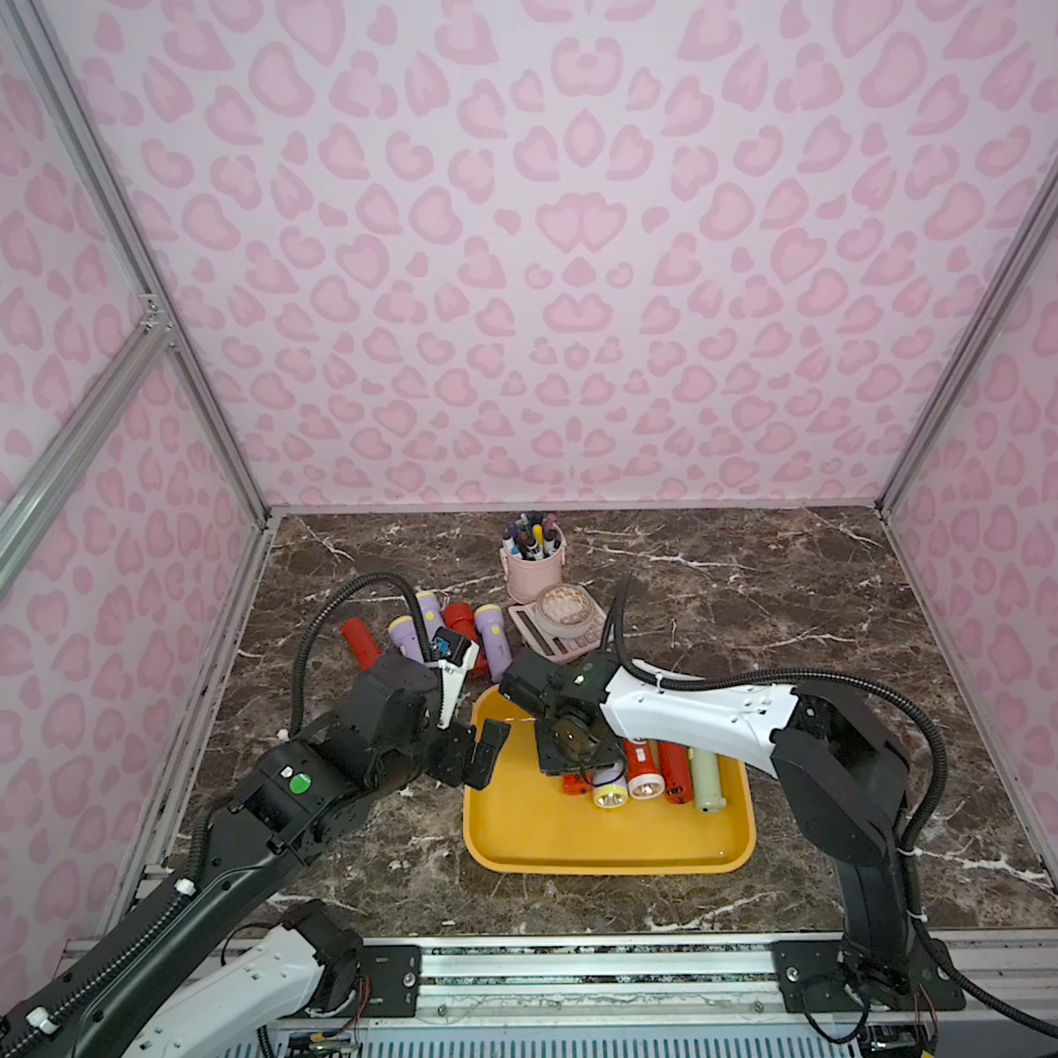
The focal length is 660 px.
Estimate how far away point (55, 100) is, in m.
0.74
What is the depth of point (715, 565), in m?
1.15
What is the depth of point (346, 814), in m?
0.51
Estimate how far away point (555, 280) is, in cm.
95.1
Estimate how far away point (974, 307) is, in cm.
97.2
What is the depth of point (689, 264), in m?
0.93
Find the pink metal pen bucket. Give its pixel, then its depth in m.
(530, 583), 1.074 m
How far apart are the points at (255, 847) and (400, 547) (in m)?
0.75
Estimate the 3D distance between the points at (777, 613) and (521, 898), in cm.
59.3
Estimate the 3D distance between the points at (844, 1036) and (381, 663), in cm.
63.4
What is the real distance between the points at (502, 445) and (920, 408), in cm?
71.1
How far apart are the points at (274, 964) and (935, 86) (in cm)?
117.1
